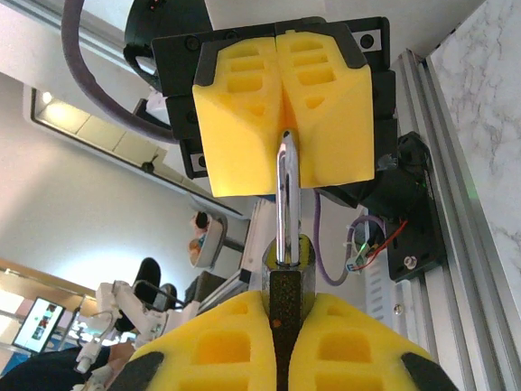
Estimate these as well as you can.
range the key at (285,201) to the lit screen at (33,337) = 3.32 m
breadth of the lit screen = 0.21 m
camera depth of the lit screen = 2.59 m
